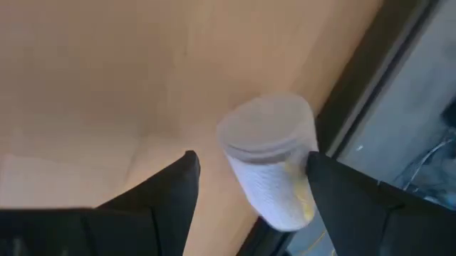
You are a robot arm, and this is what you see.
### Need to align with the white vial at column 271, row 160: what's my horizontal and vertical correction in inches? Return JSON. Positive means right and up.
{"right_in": 0.3, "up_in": 0.3}

